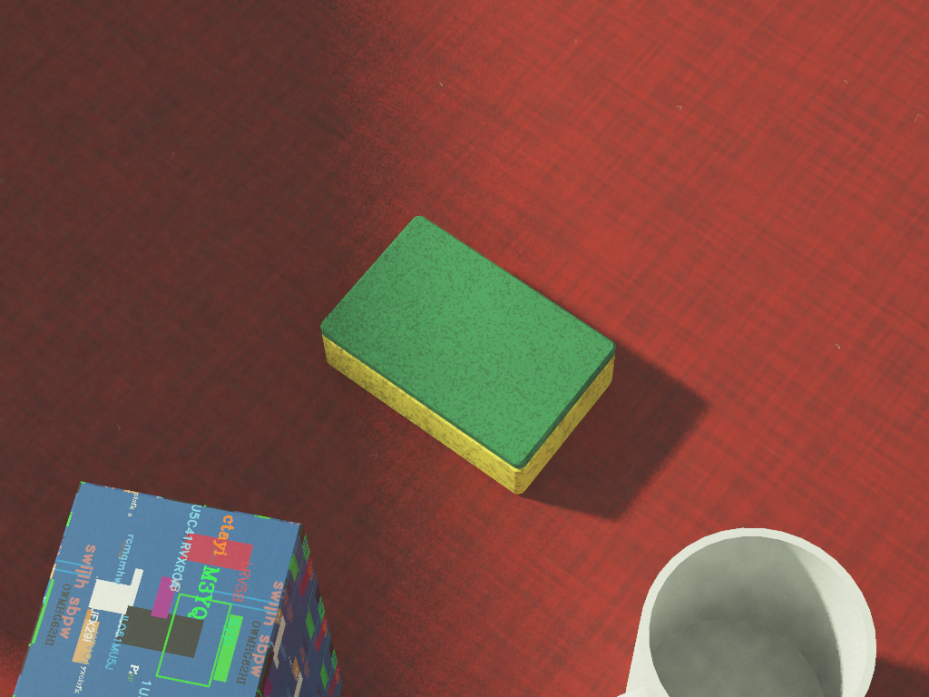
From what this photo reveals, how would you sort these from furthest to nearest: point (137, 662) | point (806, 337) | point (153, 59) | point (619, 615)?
point (153, 59), point (806, 337), point (619, 615), point (137, 662)

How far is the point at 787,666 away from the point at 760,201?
20.1 cm

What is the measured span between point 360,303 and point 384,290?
0.035 feet

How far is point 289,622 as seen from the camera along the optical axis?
596 millimetres

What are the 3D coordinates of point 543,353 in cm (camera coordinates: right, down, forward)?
(3.0, 0.2, 76.0)

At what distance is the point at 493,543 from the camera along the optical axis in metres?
0.761

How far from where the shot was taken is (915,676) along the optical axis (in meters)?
0.736

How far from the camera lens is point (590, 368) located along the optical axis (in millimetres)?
757

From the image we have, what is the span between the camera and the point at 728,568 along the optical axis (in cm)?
69.1

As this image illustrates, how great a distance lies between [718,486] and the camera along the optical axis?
0.770 metres

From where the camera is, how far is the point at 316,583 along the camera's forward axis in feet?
2.075

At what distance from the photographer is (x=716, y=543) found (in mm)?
663

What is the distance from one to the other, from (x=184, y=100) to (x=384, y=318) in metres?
0.155

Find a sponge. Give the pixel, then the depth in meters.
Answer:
(468, 353), 0.761 meters

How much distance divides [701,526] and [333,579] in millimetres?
143

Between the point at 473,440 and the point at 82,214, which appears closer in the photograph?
the point at 473,440

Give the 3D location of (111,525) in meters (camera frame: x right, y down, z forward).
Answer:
(-0.105, 0.053, 0.588)

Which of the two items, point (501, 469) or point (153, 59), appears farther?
point (153, 59)
